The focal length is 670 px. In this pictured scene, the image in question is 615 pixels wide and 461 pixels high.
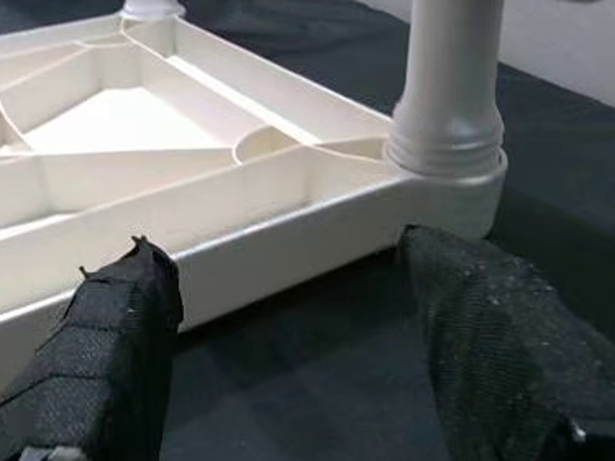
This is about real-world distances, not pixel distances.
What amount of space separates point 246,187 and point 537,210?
5.83 inches

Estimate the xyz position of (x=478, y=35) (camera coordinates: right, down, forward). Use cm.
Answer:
(6.7, -7.7, 26.5)

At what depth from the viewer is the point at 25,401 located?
2.56 inches

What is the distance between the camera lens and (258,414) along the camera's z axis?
0.721 feet

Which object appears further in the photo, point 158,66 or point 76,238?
point 158,66

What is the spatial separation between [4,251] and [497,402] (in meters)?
0.202

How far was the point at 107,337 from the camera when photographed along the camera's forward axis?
2.86 inches

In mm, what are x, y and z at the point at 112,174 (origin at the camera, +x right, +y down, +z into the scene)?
(-93, -27, 311)

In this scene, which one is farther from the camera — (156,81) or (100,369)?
(156,81)

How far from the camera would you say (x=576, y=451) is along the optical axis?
64 mm

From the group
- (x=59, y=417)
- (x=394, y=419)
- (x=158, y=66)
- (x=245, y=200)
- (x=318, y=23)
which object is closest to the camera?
(x=59, y=417)

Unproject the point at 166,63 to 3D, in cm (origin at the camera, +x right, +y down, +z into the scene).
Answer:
(-9.6, -11.4, 44.3)

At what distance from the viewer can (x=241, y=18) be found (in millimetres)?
630

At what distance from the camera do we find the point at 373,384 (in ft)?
0.765

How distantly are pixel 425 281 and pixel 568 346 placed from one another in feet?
0.091

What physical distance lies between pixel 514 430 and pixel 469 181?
22.6 cm

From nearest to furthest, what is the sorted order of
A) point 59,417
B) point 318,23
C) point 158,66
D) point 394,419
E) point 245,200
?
1. point 59,417
2. point 394,419
3. point 245,200
4. point 158,66
5. point 318,23

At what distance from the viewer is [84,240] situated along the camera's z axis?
0.242 m

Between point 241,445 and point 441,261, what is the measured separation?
13.8 centimetres

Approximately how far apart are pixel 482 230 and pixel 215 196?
11.7 cm

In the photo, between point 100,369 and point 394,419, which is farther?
point 394,419

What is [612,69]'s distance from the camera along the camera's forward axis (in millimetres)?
472

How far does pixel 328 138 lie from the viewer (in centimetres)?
36.7
